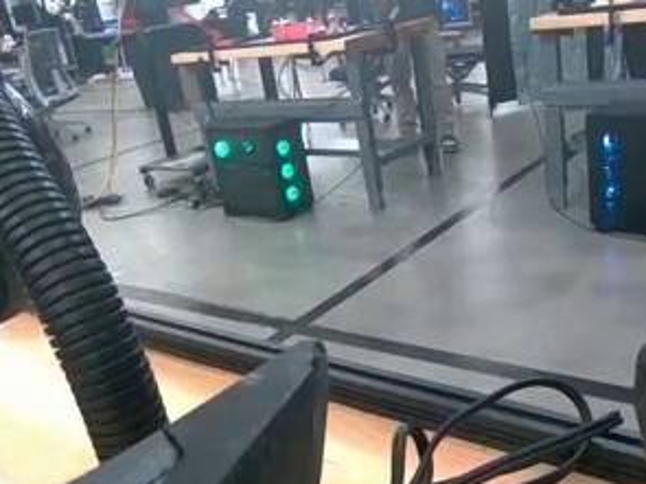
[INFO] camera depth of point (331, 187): 3.63 m
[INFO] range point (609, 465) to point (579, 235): 2.34 m
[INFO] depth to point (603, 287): 2.09 m
